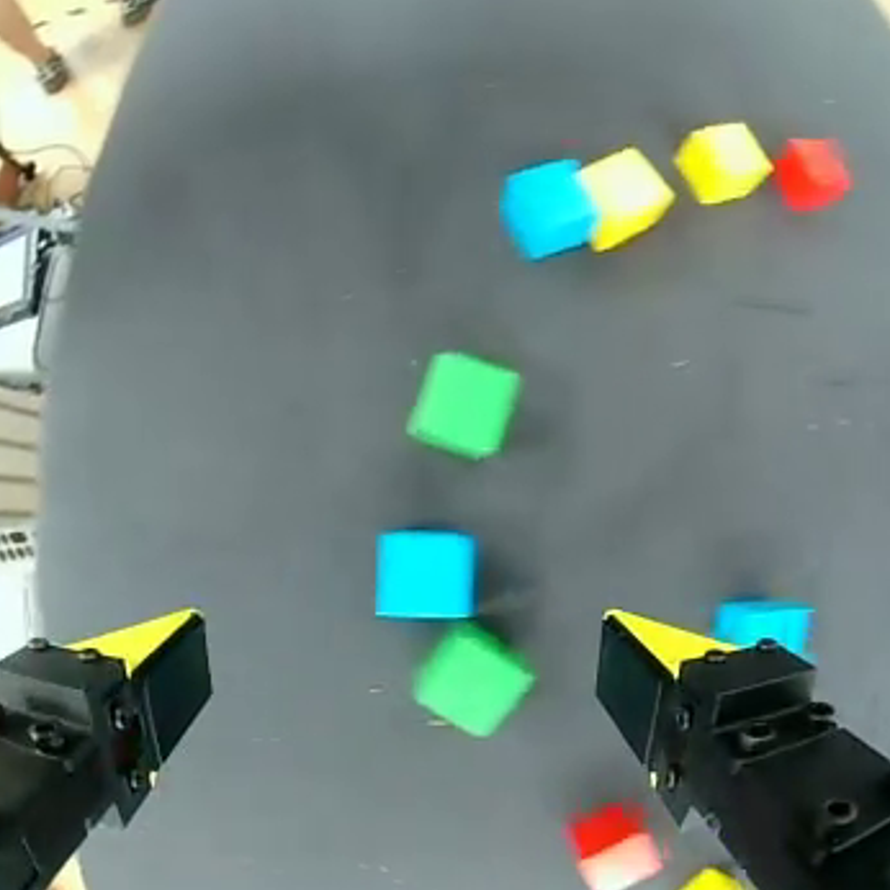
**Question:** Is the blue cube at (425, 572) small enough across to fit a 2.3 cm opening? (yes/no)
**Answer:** no

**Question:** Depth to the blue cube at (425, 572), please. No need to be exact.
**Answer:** 18 cm

